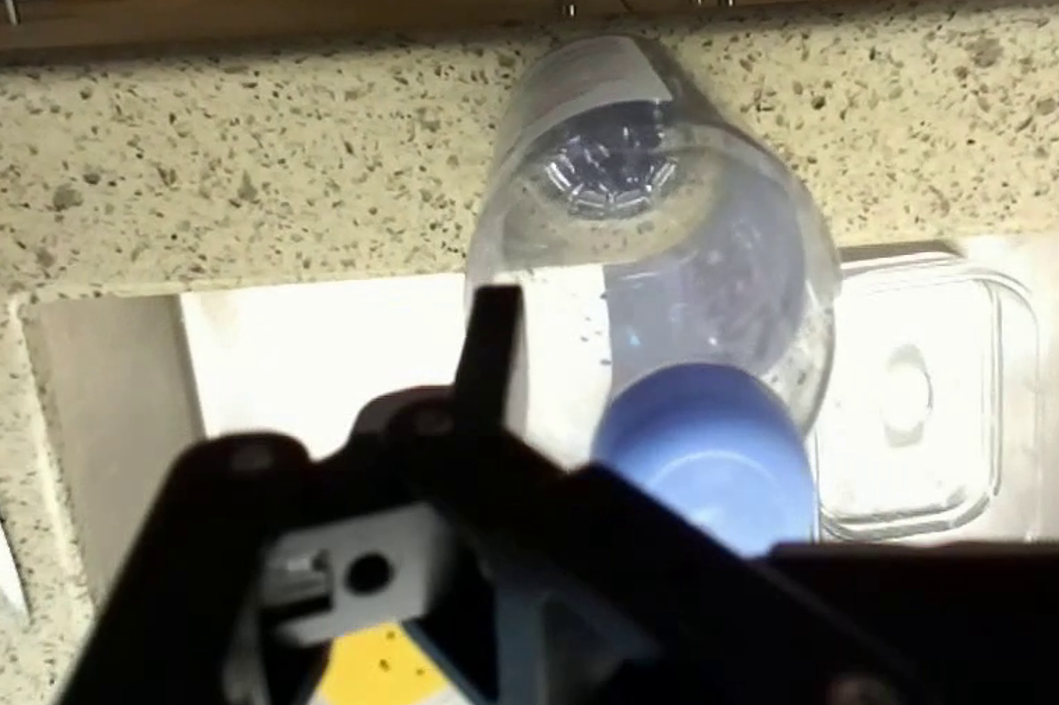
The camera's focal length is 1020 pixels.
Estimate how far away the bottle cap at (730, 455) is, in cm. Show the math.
Physical span ~ 3.2 cm
Endpoints: (625, 389), (816, 509)
Span in pixels = sqrt((816 - 625)**2 + (509 - 389)**2) = 226 px
Depth = focal length * physical span / span in pixels = 1020 * 3.2 / 226 = 14.4 cm
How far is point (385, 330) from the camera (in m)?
0.537
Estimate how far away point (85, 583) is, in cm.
41.5
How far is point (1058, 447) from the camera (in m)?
0.619
